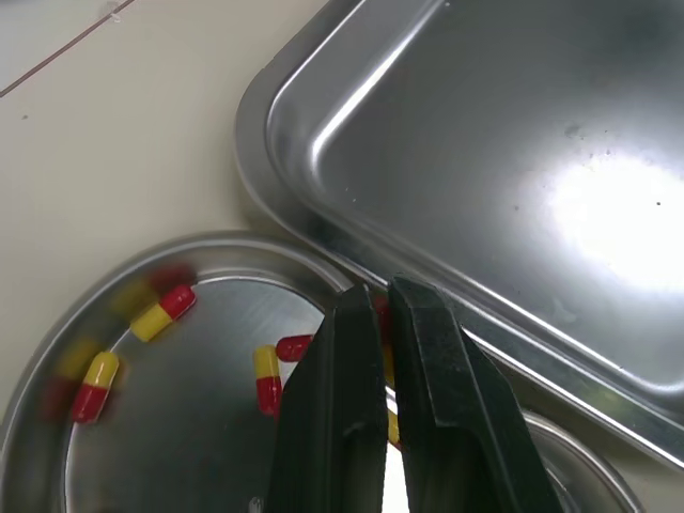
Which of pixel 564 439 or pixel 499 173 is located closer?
pixel 564 439

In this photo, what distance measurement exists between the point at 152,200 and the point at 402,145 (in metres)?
0.096

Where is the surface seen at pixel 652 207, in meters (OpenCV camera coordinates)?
(0.120, -0.020, 0.161)

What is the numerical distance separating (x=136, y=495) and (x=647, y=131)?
0.231 metres

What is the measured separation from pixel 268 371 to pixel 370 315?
2.44 inches

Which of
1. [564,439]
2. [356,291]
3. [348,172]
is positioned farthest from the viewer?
[348,172]

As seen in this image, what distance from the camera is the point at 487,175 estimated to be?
163 millimetres

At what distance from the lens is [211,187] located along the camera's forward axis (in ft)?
0.498

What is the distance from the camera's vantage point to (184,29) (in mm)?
183

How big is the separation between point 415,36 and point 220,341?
6.20 inches

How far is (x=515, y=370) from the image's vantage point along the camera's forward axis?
116mm

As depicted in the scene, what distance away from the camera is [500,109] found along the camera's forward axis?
0.177 m

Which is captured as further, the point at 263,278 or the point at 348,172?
the point at 348,172

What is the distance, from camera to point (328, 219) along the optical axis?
129 mm

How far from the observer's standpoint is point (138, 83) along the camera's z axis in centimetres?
17.0

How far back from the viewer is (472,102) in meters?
0.177

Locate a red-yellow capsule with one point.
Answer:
(382, 308)

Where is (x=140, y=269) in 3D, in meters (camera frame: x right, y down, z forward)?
(-0.062, 0.003, 0.127)
